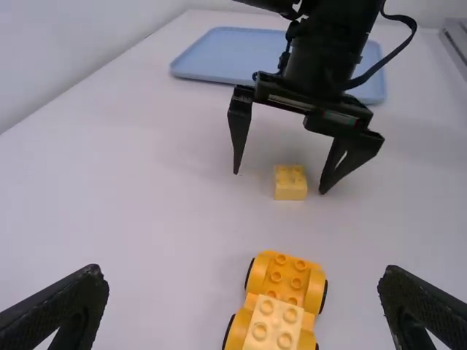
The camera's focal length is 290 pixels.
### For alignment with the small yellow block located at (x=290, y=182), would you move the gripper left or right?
right

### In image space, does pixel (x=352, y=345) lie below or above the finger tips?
Below

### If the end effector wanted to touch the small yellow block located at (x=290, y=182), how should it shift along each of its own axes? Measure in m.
0.052 right, 0.064 down, 0.197 forward

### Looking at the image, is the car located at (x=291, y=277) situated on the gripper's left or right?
right

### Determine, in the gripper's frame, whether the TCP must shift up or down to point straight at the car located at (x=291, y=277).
down

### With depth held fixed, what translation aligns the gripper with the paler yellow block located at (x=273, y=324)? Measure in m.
0.021 right, 0.091 down

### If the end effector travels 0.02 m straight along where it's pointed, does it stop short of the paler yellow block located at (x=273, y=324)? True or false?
True

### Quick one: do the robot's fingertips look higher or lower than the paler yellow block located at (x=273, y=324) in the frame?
Higher

